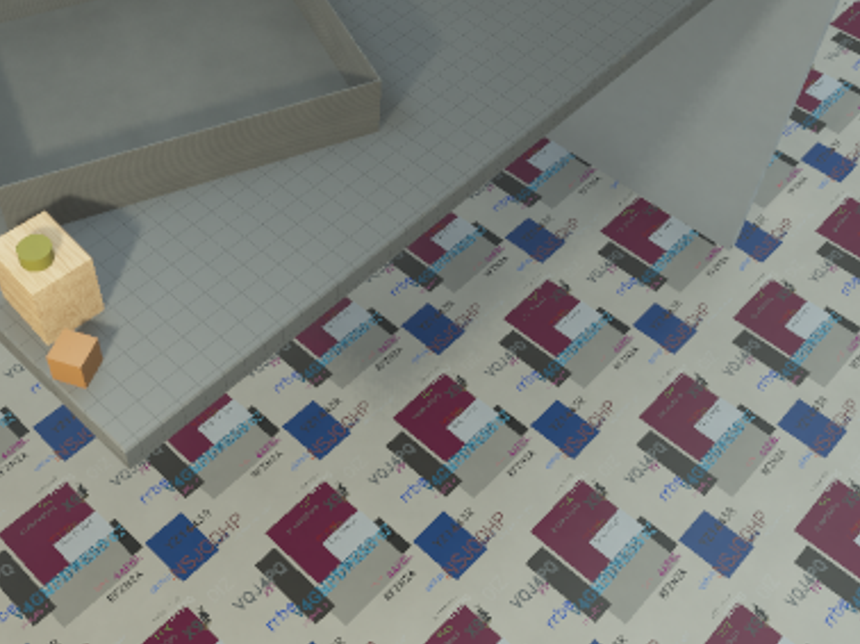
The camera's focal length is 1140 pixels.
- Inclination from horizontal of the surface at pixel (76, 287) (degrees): 90
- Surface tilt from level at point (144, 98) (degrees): 0
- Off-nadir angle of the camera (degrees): 37
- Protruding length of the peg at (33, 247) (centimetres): 1.4
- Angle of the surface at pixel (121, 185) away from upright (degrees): 0
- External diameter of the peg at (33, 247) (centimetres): 2.8
